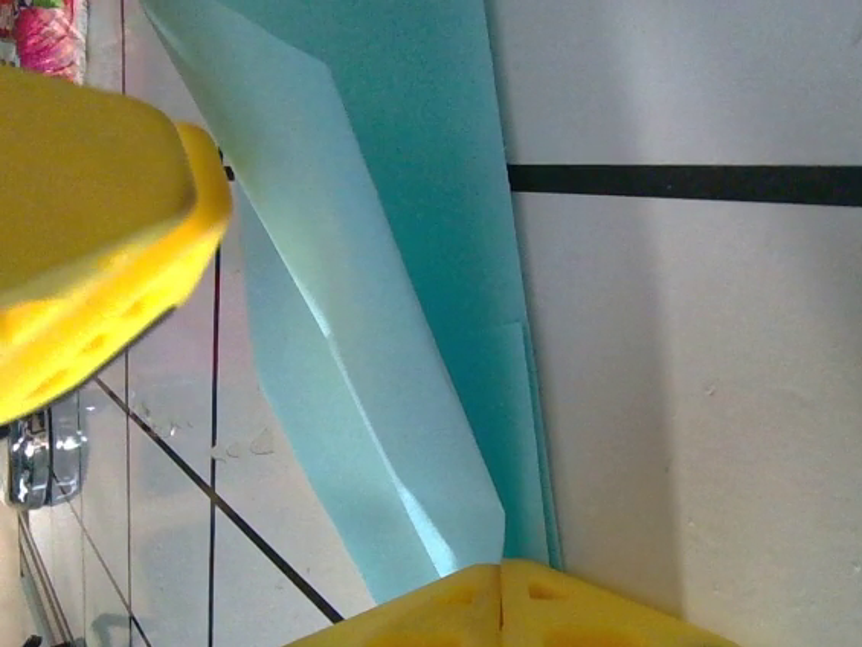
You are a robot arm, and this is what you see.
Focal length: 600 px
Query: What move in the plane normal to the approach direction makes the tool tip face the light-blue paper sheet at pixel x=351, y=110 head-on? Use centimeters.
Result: The offset is 2.6 cm left and 6.7 cm up.
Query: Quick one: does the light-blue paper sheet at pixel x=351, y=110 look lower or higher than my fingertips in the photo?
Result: In the photo, the light-blue paper sheet at pixel x=351, y=110 appears higher than the fingertips.
